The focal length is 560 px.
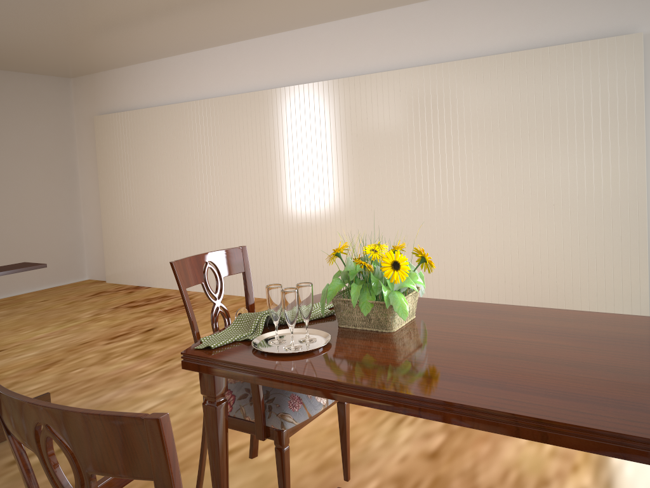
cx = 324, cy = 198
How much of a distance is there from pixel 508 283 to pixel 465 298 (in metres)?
0.35

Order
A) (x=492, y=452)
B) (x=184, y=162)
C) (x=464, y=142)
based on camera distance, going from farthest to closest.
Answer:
1. (x=184, y=162)
2. (x=464, y=142)
3. (x=492, y=452)

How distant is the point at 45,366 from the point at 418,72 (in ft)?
11.1

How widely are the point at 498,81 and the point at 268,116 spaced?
2.10 m

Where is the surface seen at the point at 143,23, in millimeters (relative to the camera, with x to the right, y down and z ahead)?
(-1471, -1421, 4538)

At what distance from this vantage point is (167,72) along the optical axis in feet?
19.4

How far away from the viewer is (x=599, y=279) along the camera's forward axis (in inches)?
148

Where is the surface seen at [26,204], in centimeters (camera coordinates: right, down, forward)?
(-335, 7, 629)

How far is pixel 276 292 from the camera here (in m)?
1.41

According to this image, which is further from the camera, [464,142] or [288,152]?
[288,152]

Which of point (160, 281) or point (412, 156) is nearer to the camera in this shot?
point (412, 156)

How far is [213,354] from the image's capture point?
1.37 metres

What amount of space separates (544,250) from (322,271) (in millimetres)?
1893

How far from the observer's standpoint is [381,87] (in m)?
4.53

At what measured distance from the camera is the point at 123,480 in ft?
3.24

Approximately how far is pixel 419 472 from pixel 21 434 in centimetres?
183

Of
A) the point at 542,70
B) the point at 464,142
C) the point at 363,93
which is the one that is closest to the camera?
the point at 542,70

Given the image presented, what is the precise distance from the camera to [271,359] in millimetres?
1310

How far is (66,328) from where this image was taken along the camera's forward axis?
15.2 feet

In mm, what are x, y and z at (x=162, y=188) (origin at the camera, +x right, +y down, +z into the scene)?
(-1735, -114, 5979)

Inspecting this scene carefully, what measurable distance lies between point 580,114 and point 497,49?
0.77 metres

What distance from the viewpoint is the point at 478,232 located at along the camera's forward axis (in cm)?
419
